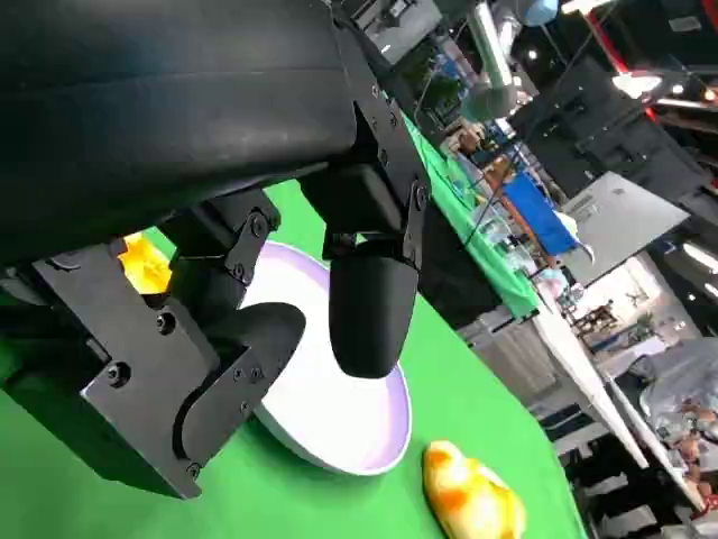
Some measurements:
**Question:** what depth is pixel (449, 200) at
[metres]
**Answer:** 1.057 meters.

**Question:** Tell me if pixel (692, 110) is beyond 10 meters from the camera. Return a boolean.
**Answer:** False

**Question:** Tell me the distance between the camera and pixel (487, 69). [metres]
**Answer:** 1.536 meters.

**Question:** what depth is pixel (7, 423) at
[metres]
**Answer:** 0.169 meters.

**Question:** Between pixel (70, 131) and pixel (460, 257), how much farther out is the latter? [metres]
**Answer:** 1.053 meters.

